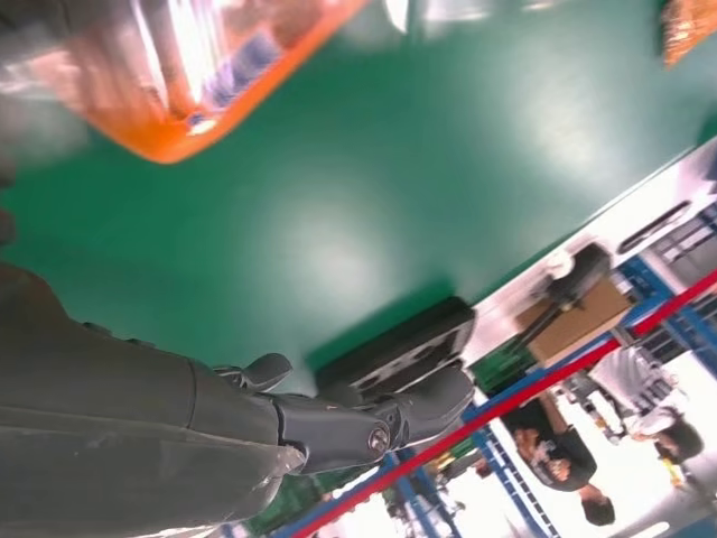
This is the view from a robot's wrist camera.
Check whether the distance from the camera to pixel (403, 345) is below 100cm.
yes

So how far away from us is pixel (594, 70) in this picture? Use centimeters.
Somewhere near 40.7cm.

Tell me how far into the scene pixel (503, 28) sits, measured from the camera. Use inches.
Around 12.4in.

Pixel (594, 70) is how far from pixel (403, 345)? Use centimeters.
That's roughly 42.8cm.

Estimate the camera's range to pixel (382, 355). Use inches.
27.6in from the camera.

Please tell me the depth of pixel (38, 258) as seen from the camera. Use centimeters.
28.9cm from the camera.

